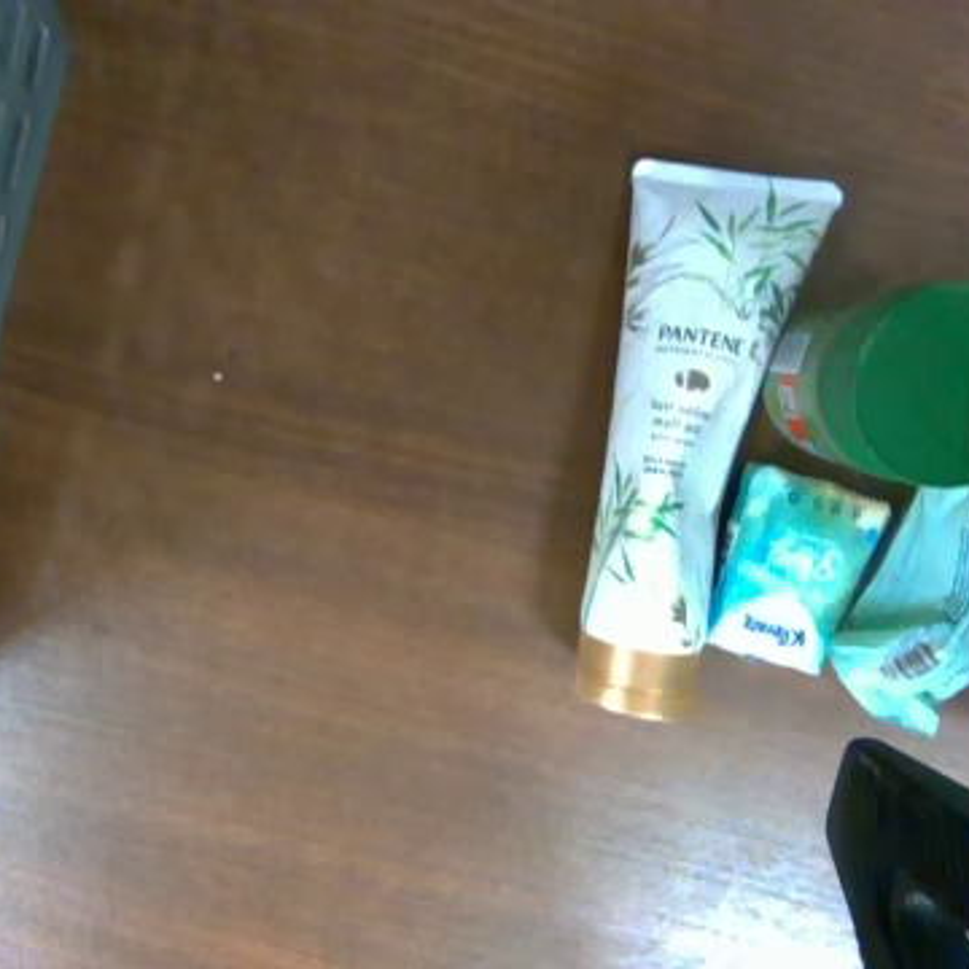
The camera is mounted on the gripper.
The Euclidean distance from the gripper fingertips to the green-lidded jar is 25 cm.
The side offset from the fingertips to the tube located at (730, 227) works out to 12 cm to the right.
To point right at the tube located at (730, 227), the image-frame shift for the gripper is up.
Projected onto the approach axis, the distance from the fingertips to the tube located at (730, 227) comes to 27 cm.
